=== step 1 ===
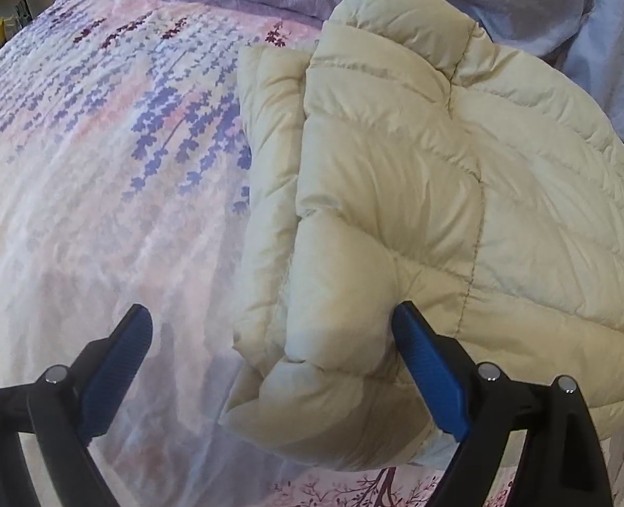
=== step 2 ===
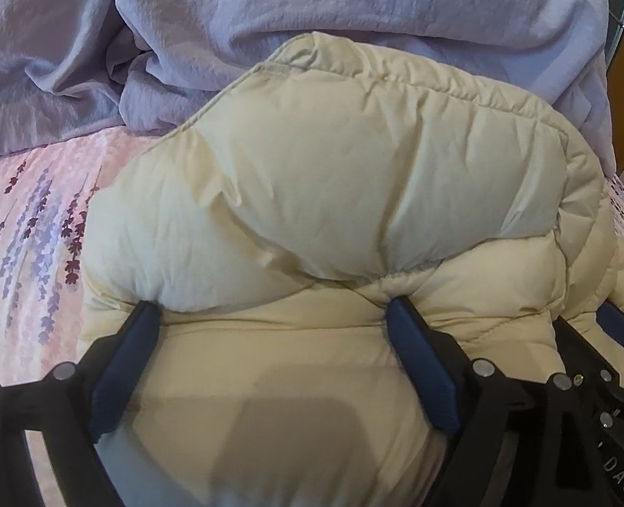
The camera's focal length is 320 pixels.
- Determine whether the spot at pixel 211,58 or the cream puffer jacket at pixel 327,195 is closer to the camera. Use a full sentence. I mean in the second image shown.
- Depth-wise, of the spot at pixel 211,58 and the cream puffer jacket at pixel 327,195, the nearer is the cream puffer jacket at pixel 327,195.
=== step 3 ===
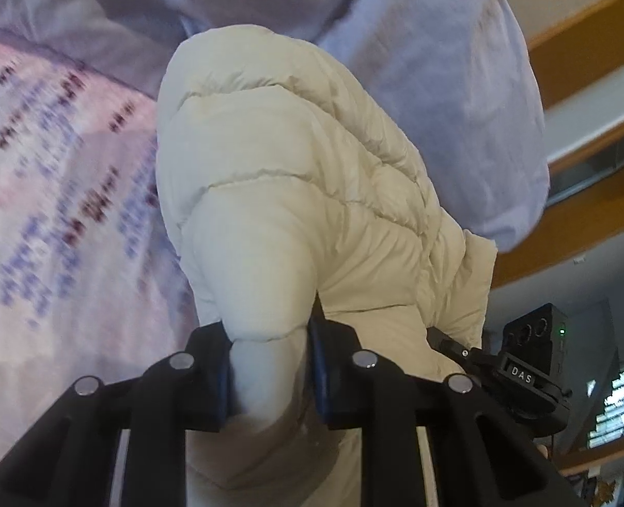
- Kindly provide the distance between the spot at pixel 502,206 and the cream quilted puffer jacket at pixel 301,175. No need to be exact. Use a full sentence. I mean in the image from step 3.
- The estimated distance from the cream quilted puffer jacket at pixel 301,175 to the spot at pixel 502,206 is 40 centimetres.
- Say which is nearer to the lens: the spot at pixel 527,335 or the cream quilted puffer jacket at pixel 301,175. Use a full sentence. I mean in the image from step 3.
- Between the cream quilted puffer jacket at pixel 301,175 and the spot at pixel 527,335, the nearer to the camera turns out to be the cream quilted puffer jacket at pixel 301,175.
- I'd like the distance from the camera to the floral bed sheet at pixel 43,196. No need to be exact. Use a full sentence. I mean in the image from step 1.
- The floral bed sheet at pixel 43,196 lies at roughly 13 centimetres from the camera.
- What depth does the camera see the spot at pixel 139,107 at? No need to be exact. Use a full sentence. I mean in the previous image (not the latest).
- The spot at pixel 139,107 sits 20 centimetres from the camera.
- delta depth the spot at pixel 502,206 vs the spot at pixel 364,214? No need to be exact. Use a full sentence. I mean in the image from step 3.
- How much farther the spot at pixel 502,206 is than the spot at pixel 364,214 from the camera: 27 centimetres.
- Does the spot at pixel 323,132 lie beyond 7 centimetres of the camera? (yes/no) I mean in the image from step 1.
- yes
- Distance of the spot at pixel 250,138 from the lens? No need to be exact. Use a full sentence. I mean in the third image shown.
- The range from the camera to the spot at pixel 250,138 is 11 centimetres.
